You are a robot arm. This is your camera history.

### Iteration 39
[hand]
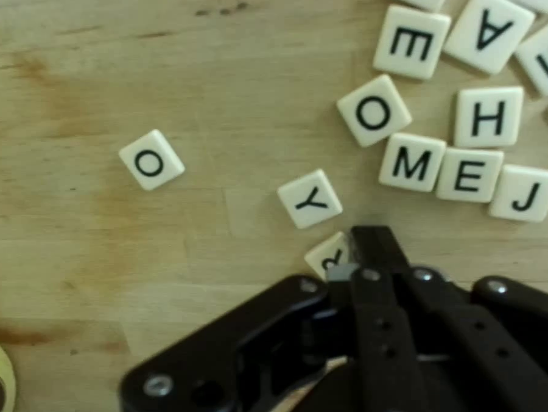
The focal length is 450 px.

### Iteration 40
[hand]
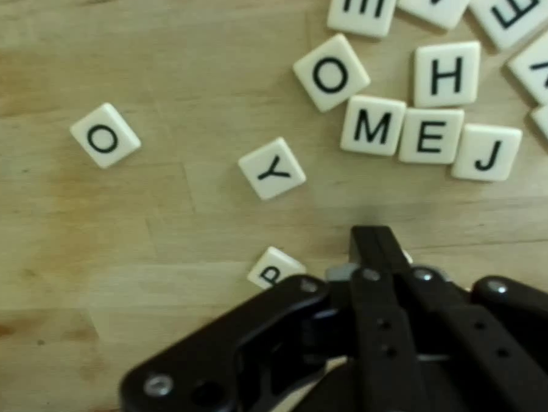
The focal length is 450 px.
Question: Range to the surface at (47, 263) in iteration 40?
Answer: 20.1 cm

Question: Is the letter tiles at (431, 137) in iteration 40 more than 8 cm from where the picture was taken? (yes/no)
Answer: yes

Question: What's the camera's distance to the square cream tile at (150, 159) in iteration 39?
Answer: 16.8 cm

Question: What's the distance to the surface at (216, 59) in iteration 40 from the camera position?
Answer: 14.8 cm

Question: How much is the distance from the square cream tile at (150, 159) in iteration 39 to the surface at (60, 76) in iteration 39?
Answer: 4.2 cm

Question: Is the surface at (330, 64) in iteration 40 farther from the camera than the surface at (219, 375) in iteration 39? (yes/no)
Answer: yes

